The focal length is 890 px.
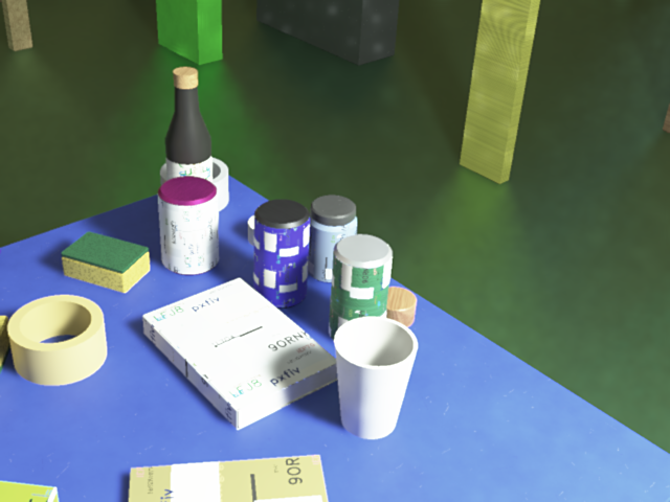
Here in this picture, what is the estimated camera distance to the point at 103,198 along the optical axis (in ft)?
8.210

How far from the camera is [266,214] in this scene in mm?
1047

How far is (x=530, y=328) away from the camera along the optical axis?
6.860ft

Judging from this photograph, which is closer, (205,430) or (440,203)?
(205,430)

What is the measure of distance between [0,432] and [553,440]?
0.565m

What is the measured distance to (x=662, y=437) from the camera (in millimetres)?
1806

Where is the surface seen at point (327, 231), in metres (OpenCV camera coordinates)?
(-0.010, -0.024, 1.101)

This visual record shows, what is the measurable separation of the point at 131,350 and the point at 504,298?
4.394ft

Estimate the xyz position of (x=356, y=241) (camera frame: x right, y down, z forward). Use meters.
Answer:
(0.024, -0.011, 1.009)

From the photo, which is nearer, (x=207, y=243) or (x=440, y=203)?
(x=207, y=243)

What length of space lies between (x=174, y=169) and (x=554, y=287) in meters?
1.333

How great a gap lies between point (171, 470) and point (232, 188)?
580mm

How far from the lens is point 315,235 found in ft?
3.650

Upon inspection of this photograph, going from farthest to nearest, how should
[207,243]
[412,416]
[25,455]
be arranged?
[207,243] → [412,416] → [25,455]

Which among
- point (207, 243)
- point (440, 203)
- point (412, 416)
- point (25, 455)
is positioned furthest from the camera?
point (440, 203)

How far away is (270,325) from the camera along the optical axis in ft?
3.364

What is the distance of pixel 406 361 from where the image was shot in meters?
0.862

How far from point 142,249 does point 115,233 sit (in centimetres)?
11.2

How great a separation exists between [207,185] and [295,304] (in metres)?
0.188

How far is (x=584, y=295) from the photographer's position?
221.8 centimetres

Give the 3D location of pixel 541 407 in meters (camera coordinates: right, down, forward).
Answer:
(0.225, 0.170, 0.971)

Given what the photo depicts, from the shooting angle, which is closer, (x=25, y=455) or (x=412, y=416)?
(x=25, y=455)

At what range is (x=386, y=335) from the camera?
92.2cm
